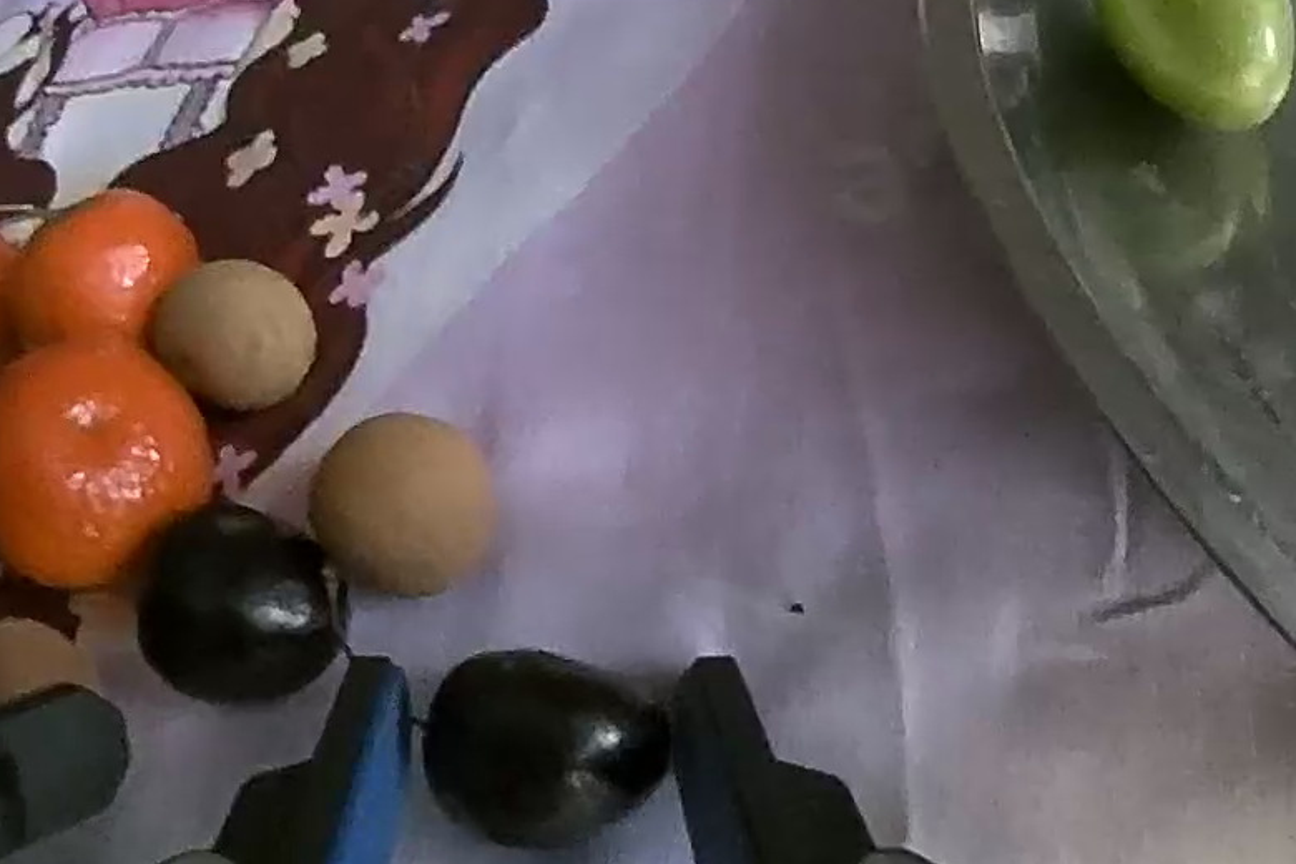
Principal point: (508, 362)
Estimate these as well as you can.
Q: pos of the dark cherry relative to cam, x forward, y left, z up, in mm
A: (116, -2, -38)
